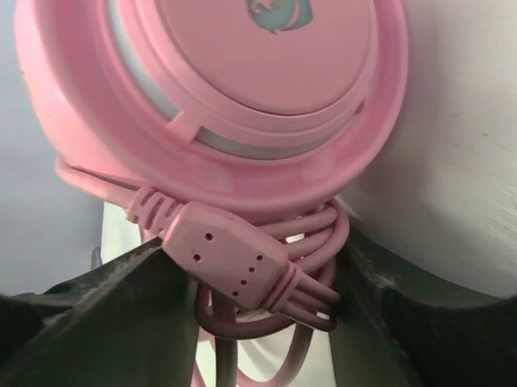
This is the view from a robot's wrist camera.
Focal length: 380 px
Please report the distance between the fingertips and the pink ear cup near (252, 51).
8.3 centimeters

